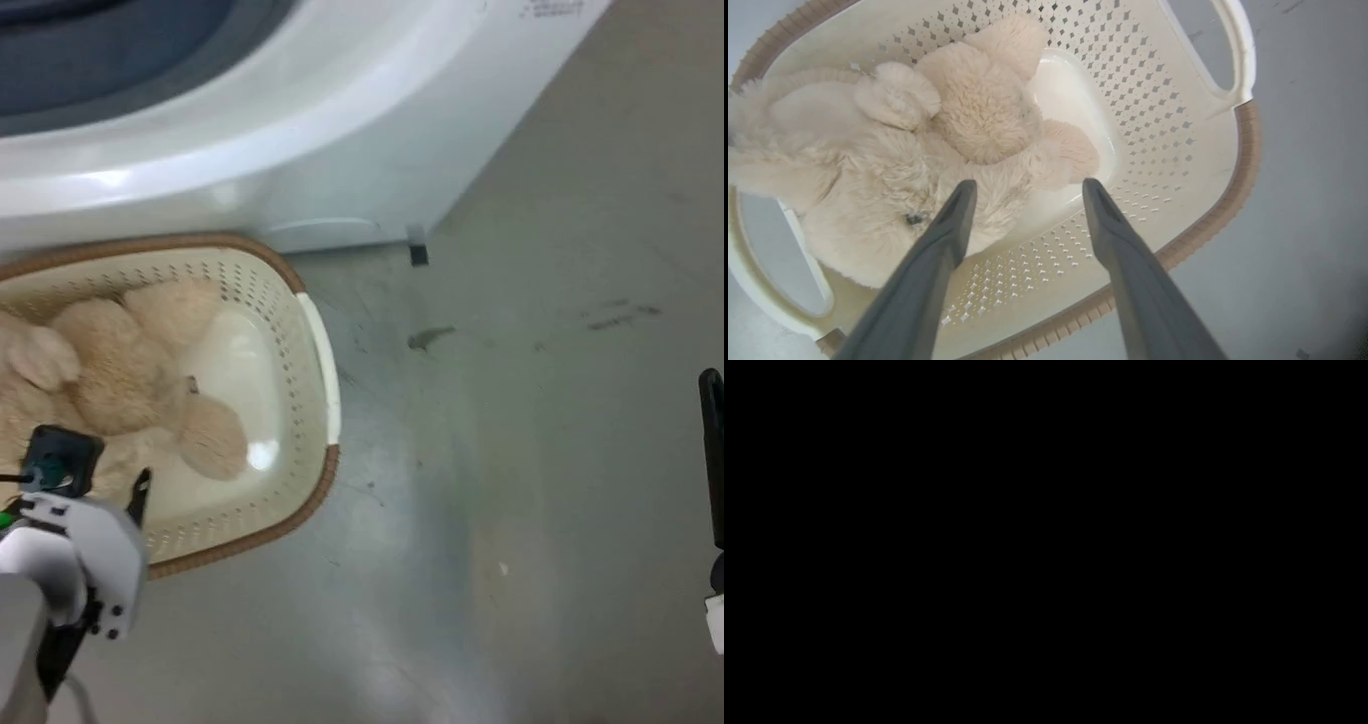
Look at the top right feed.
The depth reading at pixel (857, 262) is 0.145 metres.
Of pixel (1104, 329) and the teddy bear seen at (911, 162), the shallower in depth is the teddy bear seen at (911, 162).
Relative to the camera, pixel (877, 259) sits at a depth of 0.147 metres.
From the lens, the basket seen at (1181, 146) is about 0.217 metres away.
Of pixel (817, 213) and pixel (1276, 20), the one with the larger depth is pixel (1276, 20).
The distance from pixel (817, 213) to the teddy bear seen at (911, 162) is 0.056 metres.
